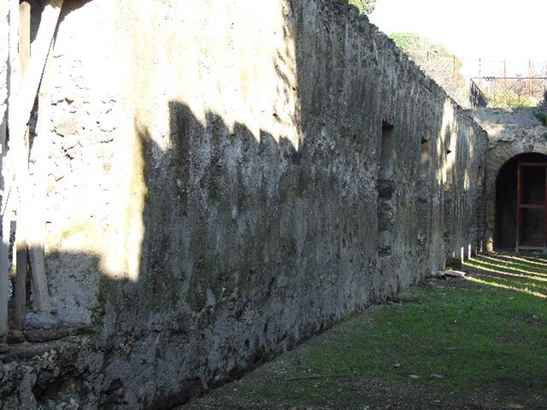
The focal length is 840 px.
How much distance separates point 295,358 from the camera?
5781 millimetres

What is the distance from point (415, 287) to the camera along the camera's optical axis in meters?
10.7

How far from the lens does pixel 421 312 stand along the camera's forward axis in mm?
8289

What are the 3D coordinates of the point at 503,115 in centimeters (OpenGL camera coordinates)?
(620, 241, -2247)

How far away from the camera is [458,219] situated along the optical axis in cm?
1638

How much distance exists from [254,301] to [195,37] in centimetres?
180

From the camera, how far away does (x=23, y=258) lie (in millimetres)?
3594

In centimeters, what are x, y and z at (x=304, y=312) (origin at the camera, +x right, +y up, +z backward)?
(23, -82, -638)

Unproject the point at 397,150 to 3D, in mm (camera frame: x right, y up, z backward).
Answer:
(1488, 656, -10008)

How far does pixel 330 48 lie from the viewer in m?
6.93

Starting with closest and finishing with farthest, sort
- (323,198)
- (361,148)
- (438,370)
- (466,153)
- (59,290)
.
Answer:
(59,290), (438,370), (323,198), (361,148), (466,153)

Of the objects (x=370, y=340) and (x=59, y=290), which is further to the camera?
(x=370, y=340)

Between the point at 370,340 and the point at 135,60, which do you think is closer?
the point at 135,60

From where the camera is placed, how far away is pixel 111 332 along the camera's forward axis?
377 cm

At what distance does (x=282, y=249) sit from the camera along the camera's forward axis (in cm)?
589

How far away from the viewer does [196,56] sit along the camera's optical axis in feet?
14.9

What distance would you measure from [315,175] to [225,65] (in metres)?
1.96

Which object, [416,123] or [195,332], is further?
[416,123]

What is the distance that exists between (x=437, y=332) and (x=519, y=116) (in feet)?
54.4

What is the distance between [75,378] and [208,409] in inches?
39.7

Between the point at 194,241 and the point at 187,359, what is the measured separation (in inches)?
25.2

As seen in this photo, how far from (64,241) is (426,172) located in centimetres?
888

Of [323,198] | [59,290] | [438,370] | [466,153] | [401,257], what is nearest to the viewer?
[59,290]
